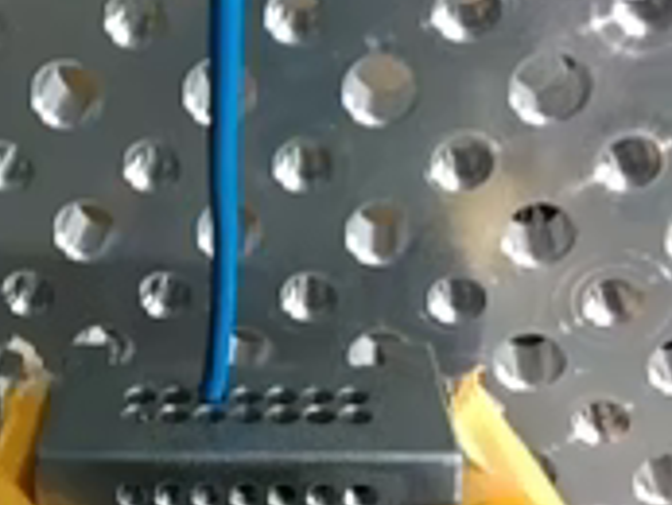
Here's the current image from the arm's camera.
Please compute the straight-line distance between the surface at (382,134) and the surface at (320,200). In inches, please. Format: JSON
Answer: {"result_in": 0.5}
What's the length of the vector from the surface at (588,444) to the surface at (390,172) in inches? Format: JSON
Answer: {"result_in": 2.0}
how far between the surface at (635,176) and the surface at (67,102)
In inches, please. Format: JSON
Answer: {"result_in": 2.8}
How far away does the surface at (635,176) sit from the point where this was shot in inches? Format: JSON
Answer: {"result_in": 5.9}
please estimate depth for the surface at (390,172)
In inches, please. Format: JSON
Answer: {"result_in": 5.9}
